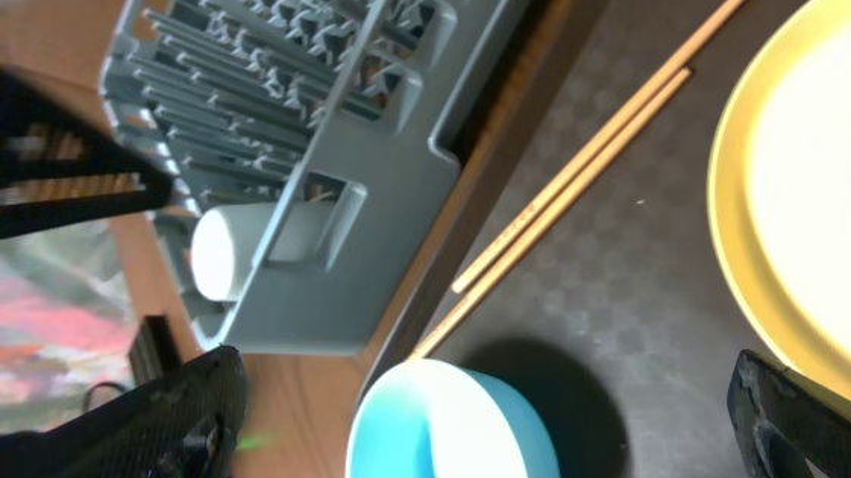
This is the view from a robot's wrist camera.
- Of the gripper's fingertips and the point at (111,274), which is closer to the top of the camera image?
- The point at (111,274).
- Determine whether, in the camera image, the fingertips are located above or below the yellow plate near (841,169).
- Below.
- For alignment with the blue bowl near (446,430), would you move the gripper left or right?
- Left.
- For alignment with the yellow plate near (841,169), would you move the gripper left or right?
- Right.
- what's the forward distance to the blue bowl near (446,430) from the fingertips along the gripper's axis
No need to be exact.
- 13 centimeters.
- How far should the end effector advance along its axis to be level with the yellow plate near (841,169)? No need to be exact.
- 11 centimeters.
